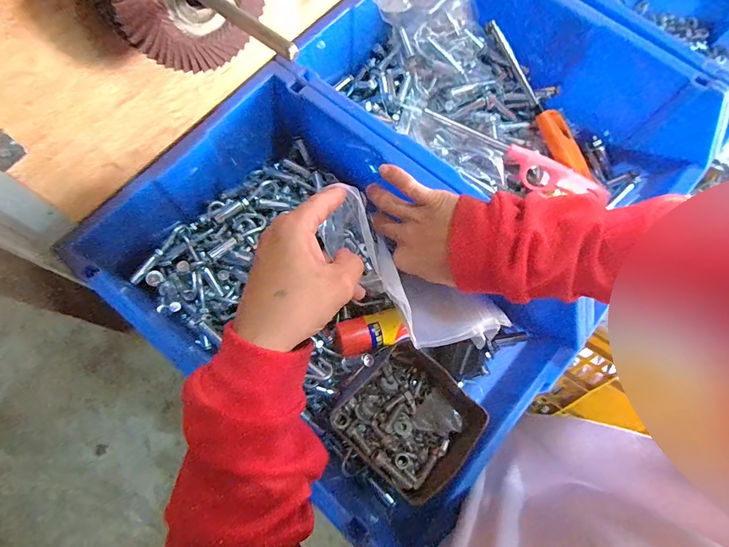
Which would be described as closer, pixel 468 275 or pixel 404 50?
pixel 468 275

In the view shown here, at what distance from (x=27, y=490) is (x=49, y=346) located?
0.47m

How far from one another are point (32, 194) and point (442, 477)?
0.44m

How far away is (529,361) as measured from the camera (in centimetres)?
43.3

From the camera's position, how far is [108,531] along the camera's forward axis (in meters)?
1.26

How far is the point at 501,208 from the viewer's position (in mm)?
336

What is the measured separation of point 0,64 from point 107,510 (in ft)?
5.04

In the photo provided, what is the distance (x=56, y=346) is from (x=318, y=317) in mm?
1544

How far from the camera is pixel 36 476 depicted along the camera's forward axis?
119.7 centimetres

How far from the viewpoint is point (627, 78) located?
19.17 inches

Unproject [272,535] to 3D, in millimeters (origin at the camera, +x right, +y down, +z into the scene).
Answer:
(-64, 182, 258)

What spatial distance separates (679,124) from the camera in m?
0.48

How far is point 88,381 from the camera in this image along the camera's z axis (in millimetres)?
1362

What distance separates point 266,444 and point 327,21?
0.44m

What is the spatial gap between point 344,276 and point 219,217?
0.23 m

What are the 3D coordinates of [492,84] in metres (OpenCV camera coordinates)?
(0.172, -0.253, 0.544)

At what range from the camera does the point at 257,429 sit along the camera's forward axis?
0.25 m

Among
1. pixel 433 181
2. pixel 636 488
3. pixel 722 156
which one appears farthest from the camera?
pixel 722 156

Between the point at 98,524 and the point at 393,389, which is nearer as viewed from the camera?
the point at 393,389

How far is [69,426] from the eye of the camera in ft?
4.22

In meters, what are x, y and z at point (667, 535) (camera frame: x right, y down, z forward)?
(0.182, 0.158, 0.231)

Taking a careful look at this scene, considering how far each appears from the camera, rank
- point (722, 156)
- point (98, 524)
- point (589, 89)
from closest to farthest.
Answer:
point (589, 89) → point (722, 156) → point (98, 524)
